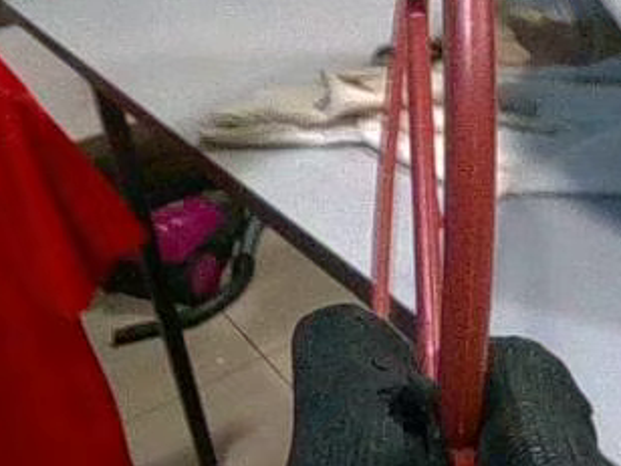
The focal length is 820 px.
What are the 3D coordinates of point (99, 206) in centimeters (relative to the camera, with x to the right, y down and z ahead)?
(-19.9, -2.3, 80.4)

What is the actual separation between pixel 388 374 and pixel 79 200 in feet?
2.456

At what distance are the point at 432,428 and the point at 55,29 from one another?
666 millimetres

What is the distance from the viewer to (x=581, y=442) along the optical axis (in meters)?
0.068

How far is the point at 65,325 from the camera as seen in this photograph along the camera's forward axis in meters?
0.859

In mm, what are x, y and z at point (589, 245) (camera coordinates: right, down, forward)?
(115, 5, 331)

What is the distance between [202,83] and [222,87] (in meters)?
0.016

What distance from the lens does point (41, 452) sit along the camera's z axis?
37.20 inches

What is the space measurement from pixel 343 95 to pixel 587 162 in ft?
0.481

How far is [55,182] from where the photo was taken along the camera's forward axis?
0.774 metres

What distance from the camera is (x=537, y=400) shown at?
0.073 metres

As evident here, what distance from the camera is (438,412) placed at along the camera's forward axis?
7.6cm

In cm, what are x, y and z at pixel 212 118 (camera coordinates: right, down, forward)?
(-5.5, -6.5, 48.3)

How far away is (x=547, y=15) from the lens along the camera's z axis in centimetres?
47.4

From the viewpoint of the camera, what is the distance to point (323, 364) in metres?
0.079

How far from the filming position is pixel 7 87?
73.4 centimetres
